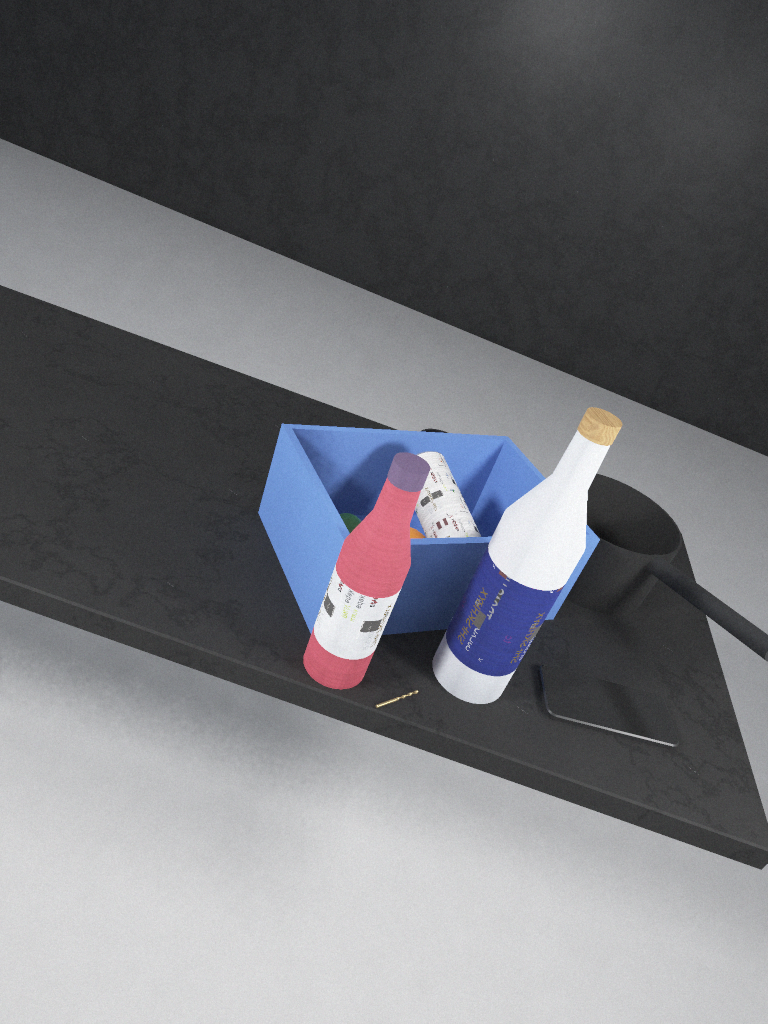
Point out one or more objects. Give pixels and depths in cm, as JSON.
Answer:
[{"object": "bottle", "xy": [366, 580], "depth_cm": 62.4}]

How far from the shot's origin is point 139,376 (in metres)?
1.04

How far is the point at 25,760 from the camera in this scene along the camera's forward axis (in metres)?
1.40

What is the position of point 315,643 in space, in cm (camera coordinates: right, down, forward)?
(-6.1, 11.8, 68.5)

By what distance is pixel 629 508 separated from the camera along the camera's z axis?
1012 millimetres

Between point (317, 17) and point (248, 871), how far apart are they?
3633 mm

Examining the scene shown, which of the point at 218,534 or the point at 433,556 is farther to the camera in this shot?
the point at 218,534

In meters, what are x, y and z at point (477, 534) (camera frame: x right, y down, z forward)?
(0.096, 0.023, 0.788)

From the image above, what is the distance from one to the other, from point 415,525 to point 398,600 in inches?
8.32

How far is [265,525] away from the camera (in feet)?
2.80

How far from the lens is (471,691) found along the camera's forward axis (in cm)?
72.6

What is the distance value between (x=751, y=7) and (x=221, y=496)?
134.02 inches

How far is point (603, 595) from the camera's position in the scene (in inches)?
35.61

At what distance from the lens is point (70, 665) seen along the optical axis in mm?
1592

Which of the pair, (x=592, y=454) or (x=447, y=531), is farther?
(x=447, y=531)

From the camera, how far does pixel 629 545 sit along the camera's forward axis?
1.02m

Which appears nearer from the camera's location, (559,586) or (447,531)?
(559,586)

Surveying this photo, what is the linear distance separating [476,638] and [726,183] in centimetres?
341.9
